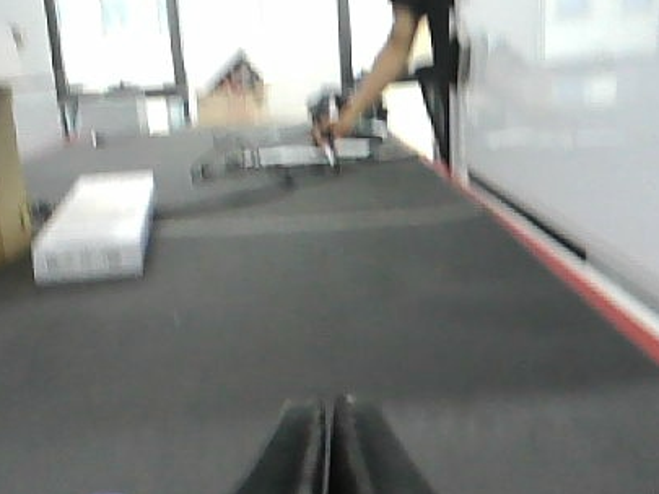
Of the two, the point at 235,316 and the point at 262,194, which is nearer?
the point at 235,316

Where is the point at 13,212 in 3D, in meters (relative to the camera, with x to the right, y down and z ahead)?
(-0.462, -0.051, 1.187)

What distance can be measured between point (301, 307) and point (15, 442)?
1.208 ft

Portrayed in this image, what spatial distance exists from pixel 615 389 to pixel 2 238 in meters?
0.861

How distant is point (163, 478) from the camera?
0.554m

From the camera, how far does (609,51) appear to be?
916mm

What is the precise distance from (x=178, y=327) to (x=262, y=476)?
2.579 feet

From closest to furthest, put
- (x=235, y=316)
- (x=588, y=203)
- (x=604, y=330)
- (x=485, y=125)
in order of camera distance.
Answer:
(x=604, y=330) → (x=235, y=316) → (x=588, y=203) → (x=485, y=125)

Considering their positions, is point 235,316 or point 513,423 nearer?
point 513,423

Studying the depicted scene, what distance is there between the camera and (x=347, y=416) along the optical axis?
0.118m

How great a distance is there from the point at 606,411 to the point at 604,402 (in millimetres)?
17

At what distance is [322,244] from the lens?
121.0 cm

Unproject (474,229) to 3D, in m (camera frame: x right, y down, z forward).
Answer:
(0.226, -0.027, 1.251)

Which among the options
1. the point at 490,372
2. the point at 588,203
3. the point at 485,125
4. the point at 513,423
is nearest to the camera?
the point at 513,423

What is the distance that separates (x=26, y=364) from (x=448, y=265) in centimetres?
53.2

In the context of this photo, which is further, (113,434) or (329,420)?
(113,434)

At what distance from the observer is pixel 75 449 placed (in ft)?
1.978

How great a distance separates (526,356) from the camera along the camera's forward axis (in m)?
0.736

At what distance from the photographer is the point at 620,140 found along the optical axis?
89.3 cm

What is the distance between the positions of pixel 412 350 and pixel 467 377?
8.3 cm

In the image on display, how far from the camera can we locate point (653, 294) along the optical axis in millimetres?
826

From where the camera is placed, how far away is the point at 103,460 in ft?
1.916

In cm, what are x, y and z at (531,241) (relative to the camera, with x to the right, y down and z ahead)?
(28.8, -0.8, 114.8)
